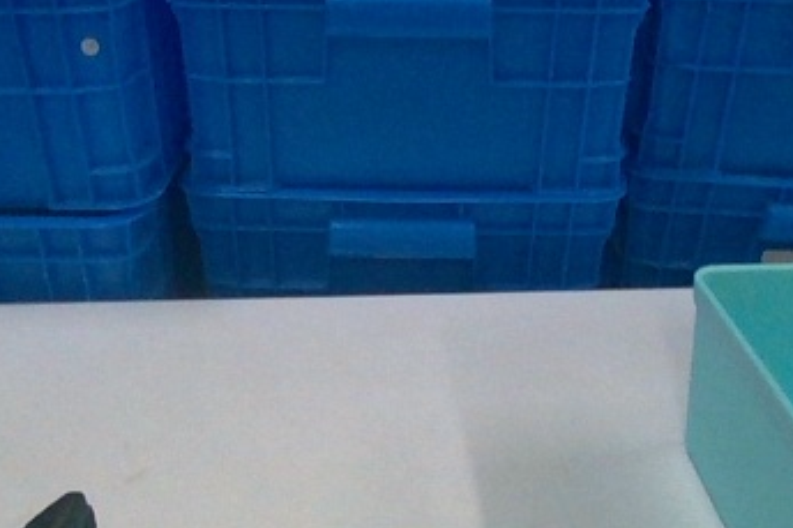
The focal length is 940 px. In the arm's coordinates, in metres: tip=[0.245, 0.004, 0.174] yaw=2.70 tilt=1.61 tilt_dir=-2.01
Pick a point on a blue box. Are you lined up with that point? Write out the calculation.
Blue box: pixel (754, 411)
Where the gripper would land if lowered straight down: below the image
Error right in the image ~ 0.140 m
Error up in the image ~ 0.245 m
Image right, in the arm's axes = (cos(yaw), sin(yaw)) = (cos(2.70), sin(2.70)) = (-0.904, 0.427)
Image up, in the arm's axes = (-sin(yaw), cos(yaw)) = (-0.427, -0.904)
Move = error right * image right + error up * image up = 0.140 * (-0.904, 0.427) + 0.245 * (-0.427, -0.904) = (-0.231, -0.162) m
Target = tip + move = (0.245, 0.004) + (-0.231, -0.162) = (0.014, -0.158) m
Length of the move = sqrt((-0.231)**2 + (-0.162)**2) = 0.282 m
Lined up (within 0.02 m)? 0.282 >= 0.02, so no
